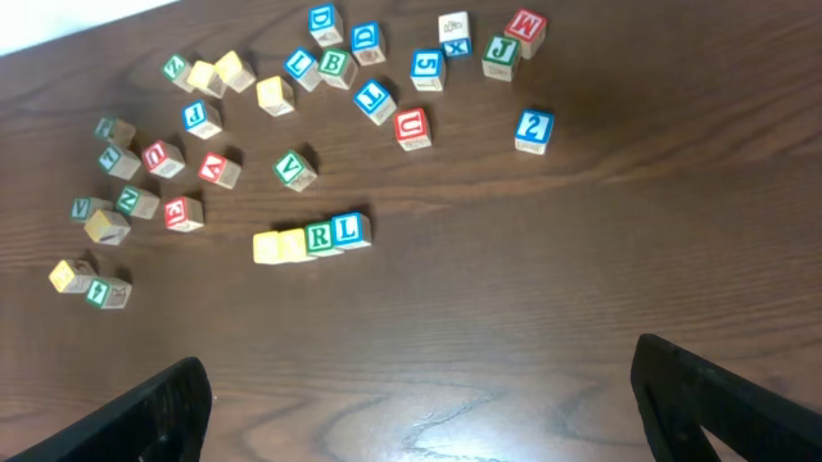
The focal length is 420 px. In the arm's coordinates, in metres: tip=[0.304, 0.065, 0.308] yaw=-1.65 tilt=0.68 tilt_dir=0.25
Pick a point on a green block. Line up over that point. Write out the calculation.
Green block: pixel (321, 248)
Where the gripper would land: (492, 335)
Error right in the image ≈ -0.164 m
Error up in the image ≈ 0.082 m
Image right, in the arm's axes = (cos(yaw), sin(yaw)) = (cos(-1.65), sin(-1.65)) = (-0.079, -0.997)
Image up, in the arm's axes = (-sin(yaw), cos(yaw)) = (0.997, -0.079)
Move = error right · image right + error up · image up = -0.164 · (-0.079, -0.997) + 0.082 · (0.997, -0.079) = (0.095, 0.157) m
Goal = tip + move = (0.304, 0.065) + (0.095, 0.157) = (0.399, 0.222) m
Length of the move = √(0.095² + 0.157²) = 0.184 m
Lined up already (within 0.02 m)? 0.184 ≥ 0.02, so no
